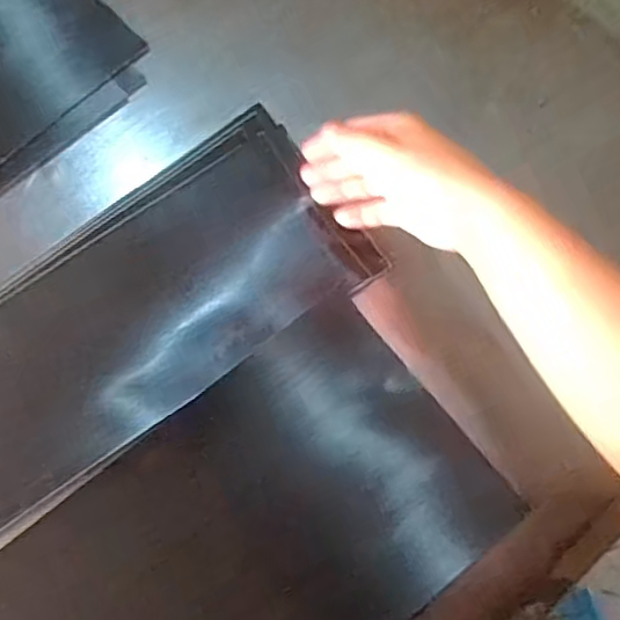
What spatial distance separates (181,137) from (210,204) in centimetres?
7.7

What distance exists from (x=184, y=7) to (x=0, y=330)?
0.309m

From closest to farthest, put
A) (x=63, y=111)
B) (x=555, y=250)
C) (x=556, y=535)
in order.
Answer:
(x=555, y=250) < (x=556, y=535) < (x=63, y=111)

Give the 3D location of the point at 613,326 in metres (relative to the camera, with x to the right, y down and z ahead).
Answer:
(0.155, 0.009, 0.362)

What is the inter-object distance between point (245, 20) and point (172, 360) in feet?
0.956

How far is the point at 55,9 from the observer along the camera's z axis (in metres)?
0.584

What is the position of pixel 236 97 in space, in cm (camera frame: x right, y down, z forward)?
(-6.1, -17.4, 57.4)

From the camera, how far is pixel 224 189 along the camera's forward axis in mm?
533

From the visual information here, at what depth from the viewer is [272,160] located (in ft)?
1.786

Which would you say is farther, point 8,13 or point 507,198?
point 8,13

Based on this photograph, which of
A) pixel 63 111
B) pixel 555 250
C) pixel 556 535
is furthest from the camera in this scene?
pixel 63 111

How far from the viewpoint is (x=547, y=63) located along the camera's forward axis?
60.7 centimetres

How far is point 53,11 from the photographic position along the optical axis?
1.916ft

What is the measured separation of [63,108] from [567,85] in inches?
16.59

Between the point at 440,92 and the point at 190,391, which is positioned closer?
the point at 190,391

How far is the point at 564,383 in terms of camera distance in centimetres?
39.2

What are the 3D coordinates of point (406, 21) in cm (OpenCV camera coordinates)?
(8.2, -24.8, 61.4)

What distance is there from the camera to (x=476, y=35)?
2.014 feet

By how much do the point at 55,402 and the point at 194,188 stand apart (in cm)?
19.4

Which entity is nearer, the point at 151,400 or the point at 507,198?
the point at 507,198

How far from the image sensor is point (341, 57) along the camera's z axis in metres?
0.594

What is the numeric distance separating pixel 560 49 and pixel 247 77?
0.874ft

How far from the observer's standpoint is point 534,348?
0.404m
